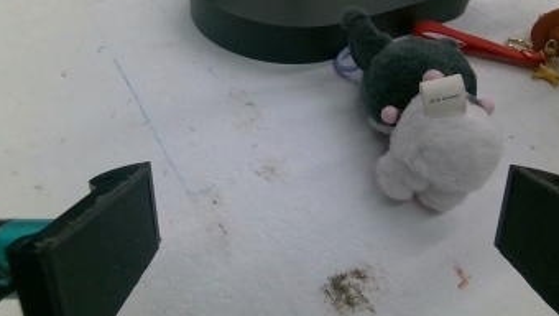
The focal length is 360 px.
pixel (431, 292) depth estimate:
6.3 inches
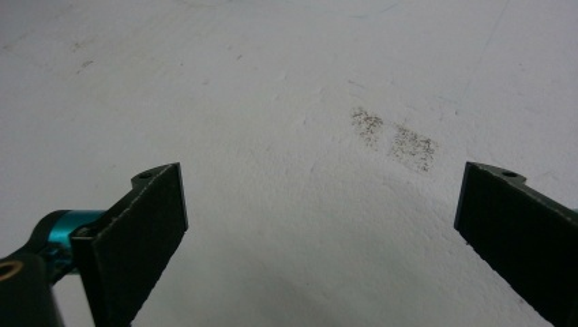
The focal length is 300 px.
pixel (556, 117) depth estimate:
6.2 inches
